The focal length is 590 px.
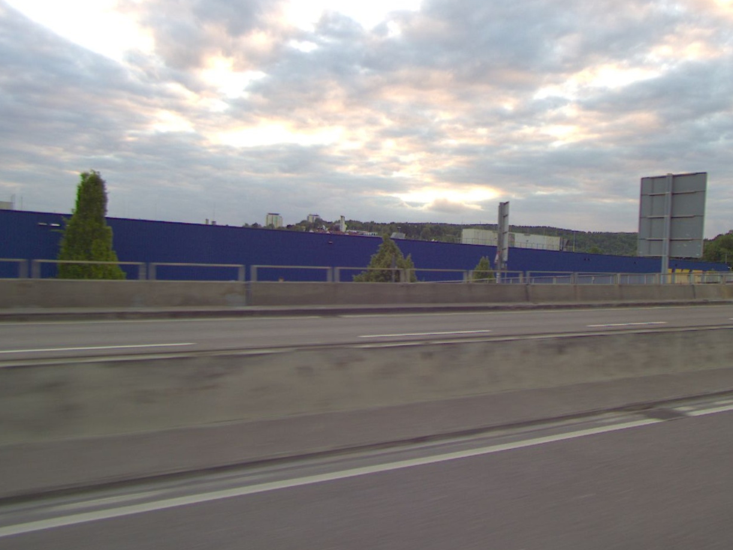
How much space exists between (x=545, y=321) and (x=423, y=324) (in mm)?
3492

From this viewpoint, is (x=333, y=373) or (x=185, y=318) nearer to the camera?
(x=333, y=373)

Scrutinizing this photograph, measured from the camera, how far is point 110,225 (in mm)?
48816

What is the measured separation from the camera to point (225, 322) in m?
13.0

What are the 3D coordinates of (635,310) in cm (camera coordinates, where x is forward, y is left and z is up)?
(1903, -889, -113)

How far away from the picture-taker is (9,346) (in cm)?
884

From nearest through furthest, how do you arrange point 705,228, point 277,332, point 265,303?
point 277,332
point 265,303
point 705,228

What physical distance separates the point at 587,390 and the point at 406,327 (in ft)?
20.1

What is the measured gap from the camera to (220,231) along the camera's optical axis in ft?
176

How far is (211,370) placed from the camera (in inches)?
199

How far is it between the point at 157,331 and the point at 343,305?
19.1 feet

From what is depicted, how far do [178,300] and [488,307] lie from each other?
8826 mm

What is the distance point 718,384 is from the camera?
749cm

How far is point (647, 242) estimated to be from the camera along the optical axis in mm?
26662

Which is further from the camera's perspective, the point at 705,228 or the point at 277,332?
the point at 705,228

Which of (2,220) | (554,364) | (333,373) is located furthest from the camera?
(2,220)

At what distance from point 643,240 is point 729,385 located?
21180mm

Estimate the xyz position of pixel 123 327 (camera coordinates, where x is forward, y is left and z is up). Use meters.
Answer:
(11.62, 4.65, -0.97)

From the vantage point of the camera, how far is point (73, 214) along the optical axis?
47339 mm

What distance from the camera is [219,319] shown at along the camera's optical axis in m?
13.7

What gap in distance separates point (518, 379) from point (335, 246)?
53804 mm

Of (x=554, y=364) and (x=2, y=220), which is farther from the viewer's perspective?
(x=2, y=220)

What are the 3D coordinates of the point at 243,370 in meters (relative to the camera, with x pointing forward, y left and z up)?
(5.19, 1.06, -0.80)
